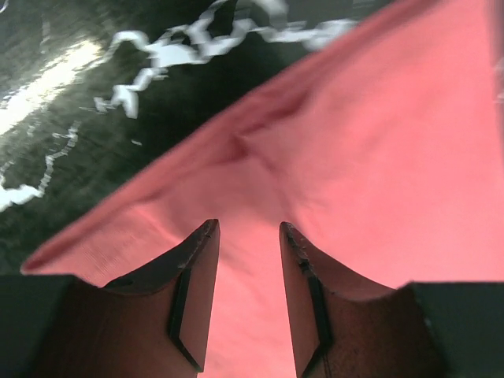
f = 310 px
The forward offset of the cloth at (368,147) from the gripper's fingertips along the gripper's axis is 1.8 inches.
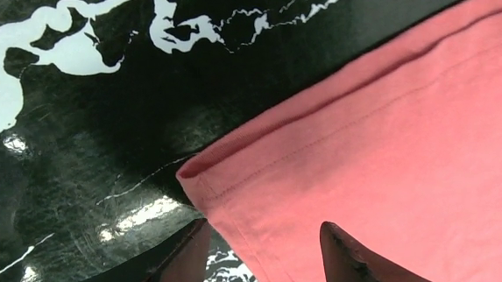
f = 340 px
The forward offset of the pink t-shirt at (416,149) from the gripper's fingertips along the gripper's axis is 2.0 inches.
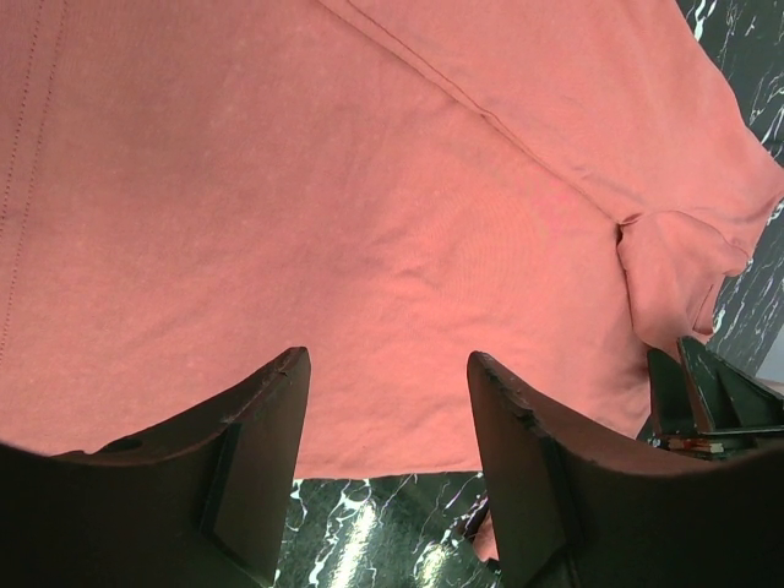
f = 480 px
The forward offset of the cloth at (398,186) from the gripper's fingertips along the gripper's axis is 4.9 inches.
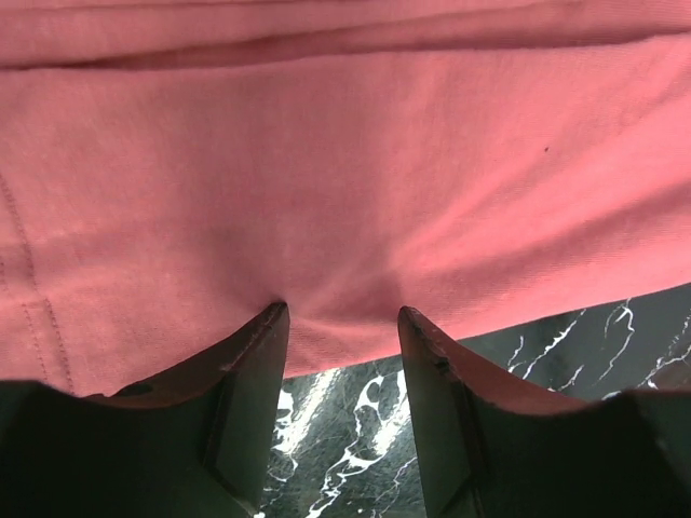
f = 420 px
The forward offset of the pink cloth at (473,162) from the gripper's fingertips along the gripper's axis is 1.2 inches.
